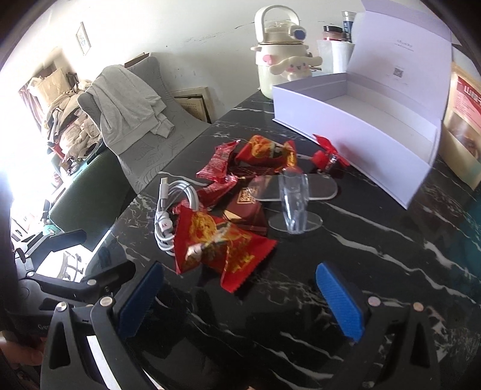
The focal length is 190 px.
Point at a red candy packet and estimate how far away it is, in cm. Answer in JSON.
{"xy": [203, 244], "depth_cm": 12.2}
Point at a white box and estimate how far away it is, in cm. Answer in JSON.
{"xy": [381, 111], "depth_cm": 24.5}
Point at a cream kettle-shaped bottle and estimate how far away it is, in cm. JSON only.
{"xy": [283, 58], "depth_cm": 21.9}
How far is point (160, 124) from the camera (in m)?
0.732
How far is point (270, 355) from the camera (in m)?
0.095
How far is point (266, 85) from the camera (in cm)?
28.0
